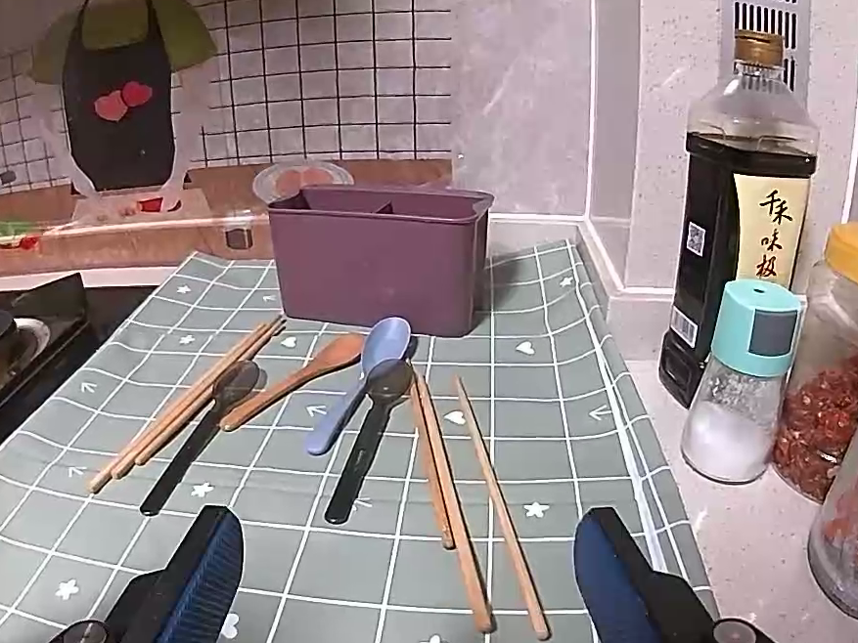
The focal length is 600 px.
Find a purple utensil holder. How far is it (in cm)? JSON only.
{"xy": [359, 256], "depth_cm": 50.2}
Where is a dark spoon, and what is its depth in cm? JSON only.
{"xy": [391, 379], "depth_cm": 44.8}
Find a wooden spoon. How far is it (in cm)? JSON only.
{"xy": [342, 349], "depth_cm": 48.6}
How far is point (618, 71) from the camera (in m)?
0.449
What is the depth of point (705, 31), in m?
0.351
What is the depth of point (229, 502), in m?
0.338
